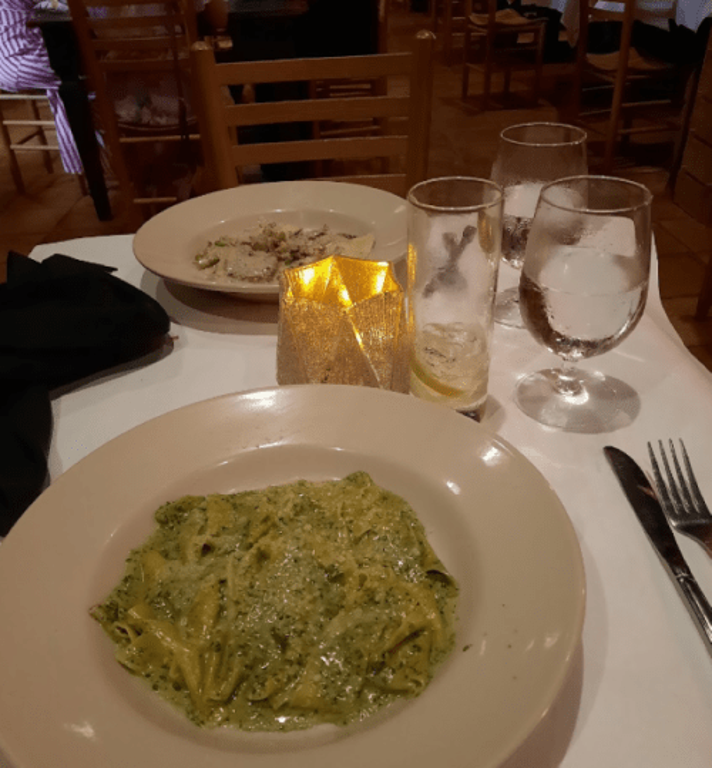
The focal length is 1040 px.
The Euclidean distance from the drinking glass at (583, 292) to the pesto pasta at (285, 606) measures 28 cm.
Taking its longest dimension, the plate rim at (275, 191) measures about 25 cm.
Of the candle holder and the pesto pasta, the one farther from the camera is the candle holder.
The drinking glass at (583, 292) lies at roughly 68 cm from the camera.
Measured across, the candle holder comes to 10 cm.
